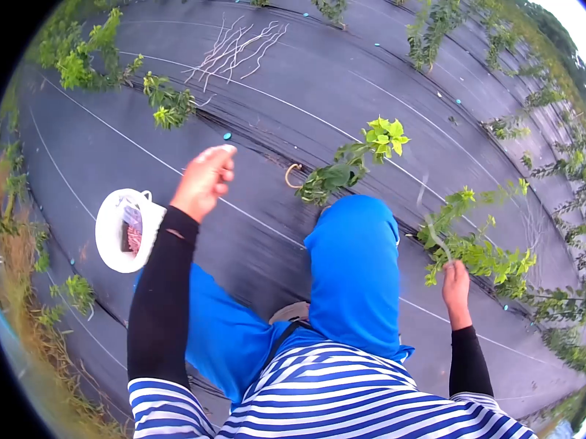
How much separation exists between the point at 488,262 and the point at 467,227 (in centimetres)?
39.6

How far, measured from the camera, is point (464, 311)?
0.331 metres

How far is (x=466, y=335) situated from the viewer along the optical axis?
0.300 metres

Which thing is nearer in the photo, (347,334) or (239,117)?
(347,334)

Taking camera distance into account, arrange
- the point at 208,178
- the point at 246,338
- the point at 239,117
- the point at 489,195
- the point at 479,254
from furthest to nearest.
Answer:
the point at 239,117
the point at 489,195
the point at 479,254
the point at 246,338
the point at 208,178

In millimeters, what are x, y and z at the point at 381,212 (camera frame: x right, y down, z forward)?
(131, -10, 317)

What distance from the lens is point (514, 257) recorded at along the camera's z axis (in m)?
0.309

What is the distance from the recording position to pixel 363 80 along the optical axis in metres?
0.895

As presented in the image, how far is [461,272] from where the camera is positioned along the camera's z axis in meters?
0.376

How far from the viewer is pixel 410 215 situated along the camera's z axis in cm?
74.7

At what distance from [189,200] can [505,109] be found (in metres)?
1.746

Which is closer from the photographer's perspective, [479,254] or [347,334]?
[347,334]

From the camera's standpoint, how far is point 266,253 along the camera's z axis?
0.763m

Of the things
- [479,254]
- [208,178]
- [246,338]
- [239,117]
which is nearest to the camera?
[208,178]

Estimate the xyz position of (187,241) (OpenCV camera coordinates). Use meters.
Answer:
(-0.147, 0.030, 0.288)

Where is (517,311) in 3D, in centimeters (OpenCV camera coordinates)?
(113.1, 47.7, 63.0)

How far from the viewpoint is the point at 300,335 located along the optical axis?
1.317 feet

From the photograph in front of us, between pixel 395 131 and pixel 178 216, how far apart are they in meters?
0.347

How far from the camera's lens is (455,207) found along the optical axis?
1.584 ft

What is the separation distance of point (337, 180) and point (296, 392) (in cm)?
41.6

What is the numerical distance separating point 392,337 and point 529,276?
107.6cm

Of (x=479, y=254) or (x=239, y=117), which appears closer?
(x=479, y=254)

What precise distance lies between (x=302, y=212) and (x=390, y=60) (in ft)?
3.196
